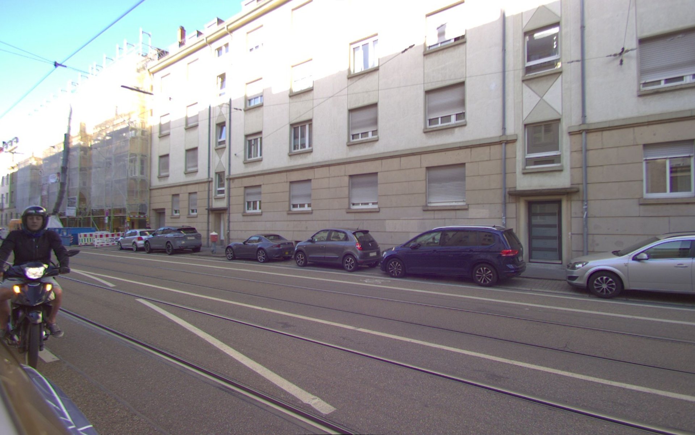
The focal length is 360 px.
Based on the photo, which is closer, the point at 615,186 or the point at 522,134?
the point at 615,186

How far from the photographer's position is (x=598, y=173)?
1168 centimetres

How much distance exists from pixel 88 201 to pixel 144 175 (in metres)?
8.32

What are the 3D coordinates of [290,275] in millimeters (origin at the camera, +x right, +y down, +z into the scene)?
(-1624, 1823, 11461)

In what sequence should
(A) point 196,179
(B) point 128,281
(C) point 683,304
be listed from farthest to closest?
1. (A) point 196,179
2. (B) point 128,281
3. (C) point 683,304

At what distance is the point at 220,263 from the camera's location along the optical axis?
53.1 feet

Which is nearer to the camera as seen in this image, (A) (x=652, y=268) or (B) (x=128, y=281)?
(A) (x=652, y=268)

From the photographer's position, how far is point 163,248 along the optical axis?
834 inches

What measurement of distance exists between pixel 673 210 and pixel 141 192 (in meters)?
33.0

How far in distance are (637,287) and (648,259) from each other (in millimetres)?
670

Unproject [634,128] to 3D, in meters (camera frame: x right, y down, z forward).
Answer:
(9.02, -2.63, 11.15)

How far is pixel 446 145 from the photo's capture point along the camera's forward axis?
48.2ft

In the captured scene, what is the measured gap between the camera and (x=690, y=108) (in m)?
10.3

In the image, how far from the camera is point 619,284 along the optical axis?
828 centimetres

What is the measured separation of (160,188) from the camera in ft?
96.2

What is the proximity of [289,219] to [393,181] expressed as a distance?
685 cm

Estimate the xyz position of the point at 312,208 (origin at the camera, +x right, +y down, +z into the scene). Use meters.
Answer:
(-1.58, -0.39, 19.23)

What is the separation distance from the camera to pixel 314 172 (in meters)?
19.3

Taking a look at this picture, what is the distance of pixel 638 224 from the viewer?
11.1 meters

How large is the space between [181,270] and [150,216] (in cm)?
2065

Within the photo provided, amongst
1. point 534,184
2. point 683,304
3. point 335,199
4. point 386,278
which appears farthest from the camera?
point 335,199

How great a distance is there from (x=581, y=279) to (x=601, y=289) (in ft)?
1.39

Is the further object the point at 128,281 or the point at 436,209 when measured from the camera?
the point at 436,209
